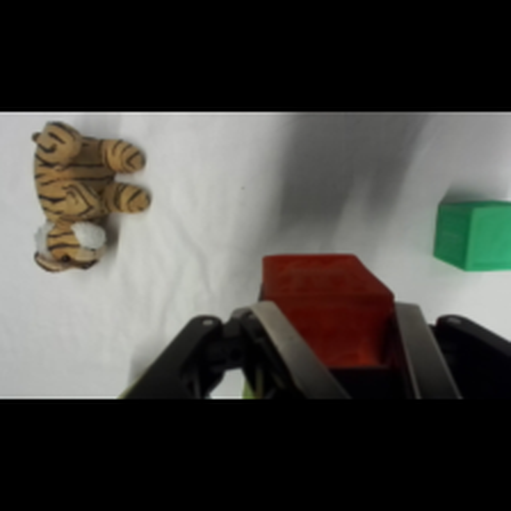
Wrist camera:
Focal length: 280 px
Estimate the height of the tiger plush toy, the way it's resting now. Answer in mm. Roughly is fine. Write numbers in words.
seventy-five millimetres
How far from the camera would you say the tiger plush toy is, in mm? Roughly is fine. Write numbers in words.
two hundred forty-one millimetres
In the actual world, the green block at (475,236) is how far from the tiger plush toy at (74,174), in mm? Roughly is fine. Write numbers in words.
three hundred fifty millimetres
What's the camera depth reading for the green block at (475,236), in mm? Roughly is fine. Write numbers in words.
two hundred thirty-four millimetres
